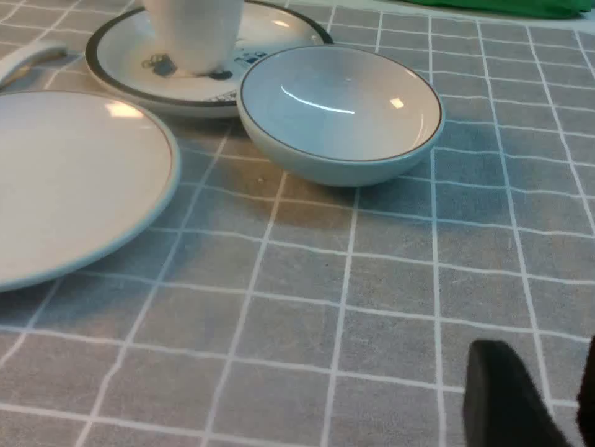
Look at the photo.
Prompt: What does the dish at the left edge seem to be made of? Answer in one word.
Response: Ceramic

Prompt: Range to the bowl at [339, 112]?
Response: 0.393 metres

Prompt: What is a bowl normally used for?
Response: Holding food or soup

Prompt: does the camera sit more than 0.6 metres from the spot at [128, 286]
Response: no

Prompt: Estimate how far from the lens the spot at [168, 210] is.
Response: 0.340 metres

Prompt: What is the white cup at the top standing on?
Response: A dark-rimmed plate

